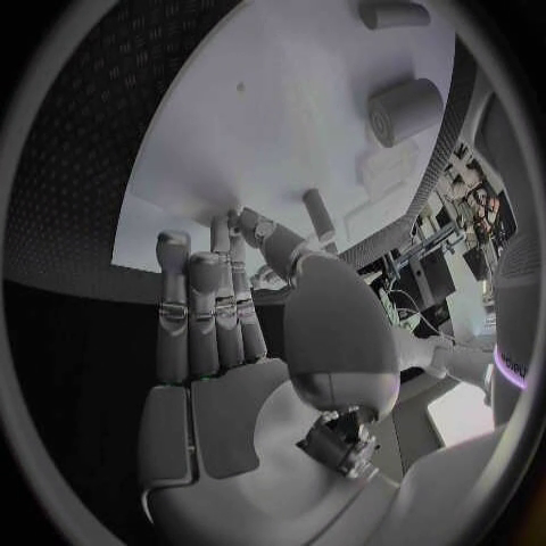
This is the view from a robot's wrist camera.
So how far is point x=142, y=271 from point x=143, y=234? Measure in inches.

Close to 3.3 inches.

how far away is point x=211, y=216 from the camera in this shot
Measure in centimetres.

Roughly 12.2 centimetres.

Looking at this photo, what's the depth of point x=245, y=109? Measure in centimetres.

6.3 centimetres from the camera.

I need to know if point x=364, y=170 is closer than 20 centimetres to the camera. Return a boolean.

true

